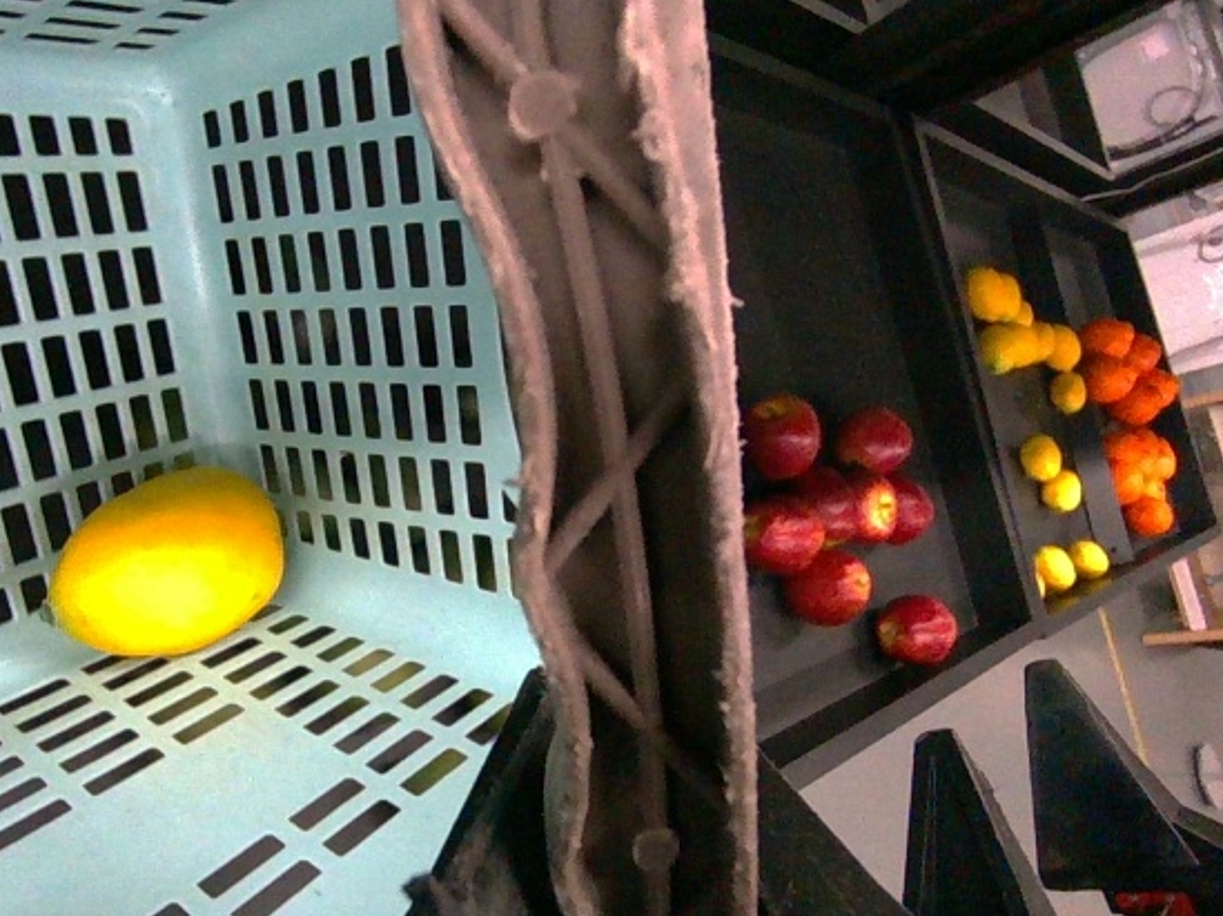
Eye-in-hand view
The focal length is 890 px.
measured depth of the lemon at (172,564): 11 inches
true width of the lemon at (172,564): 3 inches
